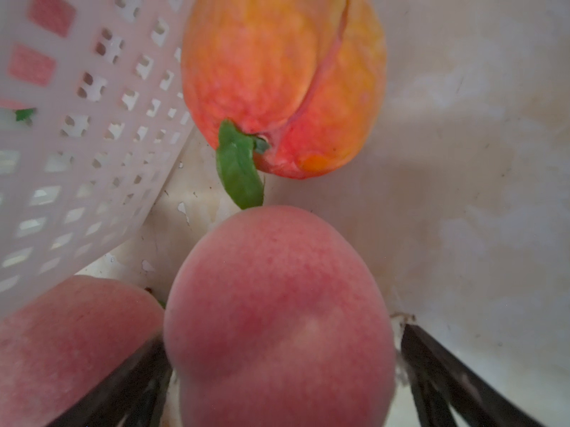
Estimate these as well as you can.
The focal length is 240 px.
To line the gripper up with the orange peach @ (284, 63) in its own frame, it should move 0.1cm to the left and 9.1cm up.
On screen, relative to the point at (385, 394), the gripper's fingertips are higher.
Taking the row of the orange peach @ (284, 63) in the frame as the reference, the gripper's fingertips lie below it.
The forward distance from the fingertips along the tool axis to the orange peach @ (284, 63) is 1.0cm.
